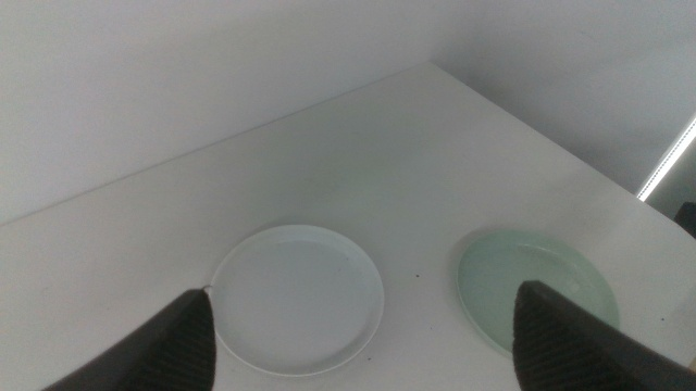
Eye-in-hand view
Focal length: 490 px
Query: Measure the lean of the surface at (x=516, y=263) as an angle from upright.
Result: 89 deg
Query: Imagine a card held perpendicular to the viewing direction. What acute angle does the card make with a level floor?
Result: 44 deg
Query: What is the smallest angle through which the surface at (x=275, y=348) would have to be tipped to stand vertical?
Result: 89 deg
